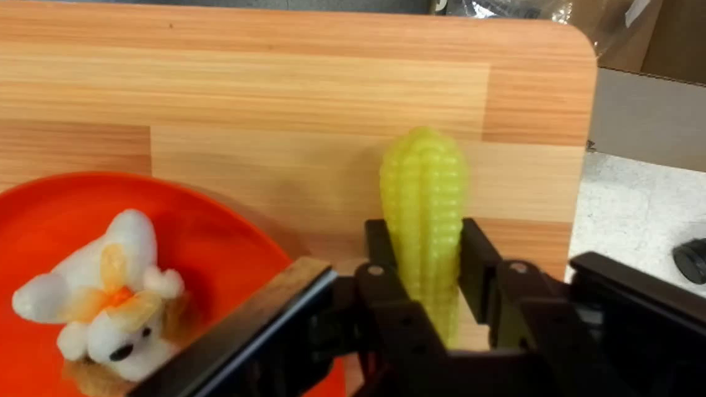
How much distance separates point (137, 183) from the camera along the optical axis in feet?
0.591

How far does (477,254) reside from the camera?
0.139m

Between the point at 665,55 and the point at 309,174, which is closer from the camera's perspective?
the point at 309,174

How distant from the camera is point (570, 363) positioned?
84 mm

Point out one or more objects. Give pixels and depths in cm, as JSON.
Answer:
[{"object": "red plate", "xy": [231, 243], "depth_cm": 19.0}, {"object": "small plush dog", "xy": [120, 305], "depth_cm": 16.4}]

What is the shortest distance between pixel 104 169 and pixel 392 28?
0.438 ft

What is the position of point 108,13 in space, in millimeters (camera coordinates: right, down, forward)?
(-97, -73, 180)

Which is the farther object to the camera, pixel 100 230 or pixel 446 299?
pixel 100 230

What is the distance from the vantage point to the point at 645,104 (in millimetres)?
432

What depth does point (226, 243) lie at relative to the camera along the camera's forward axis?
0.190 meters

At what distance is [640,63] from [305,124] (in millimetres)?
722

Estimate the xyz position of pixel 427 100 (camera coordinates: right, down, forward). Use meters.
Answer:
(0.030, -0.040, 0.184)

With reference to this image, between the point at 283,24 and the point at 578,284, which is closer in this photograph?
the point at 578,284

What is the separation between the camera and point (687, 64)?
23.89 inches

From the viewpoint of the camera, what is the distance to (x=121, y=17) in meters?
0.180

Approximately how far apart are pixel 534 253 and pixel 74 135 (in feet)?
0.661

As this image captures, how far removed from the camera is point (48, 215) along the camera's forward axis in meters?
0.188

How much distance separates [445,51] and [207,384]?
0.148 m
